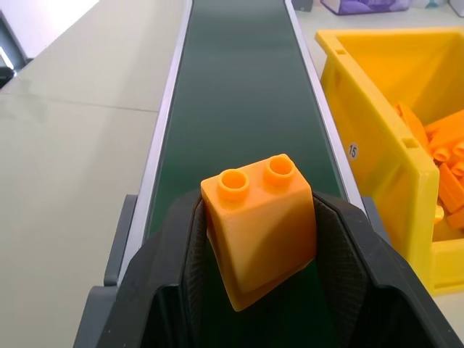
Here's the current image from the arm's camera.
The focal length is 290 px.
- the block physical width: 3.5 cm
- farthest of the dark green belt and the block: The dark green belt
